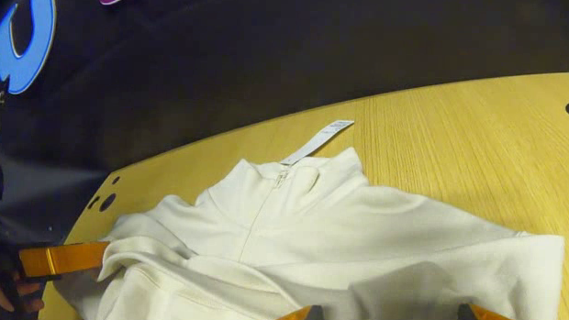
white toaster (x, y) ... white toaster not found
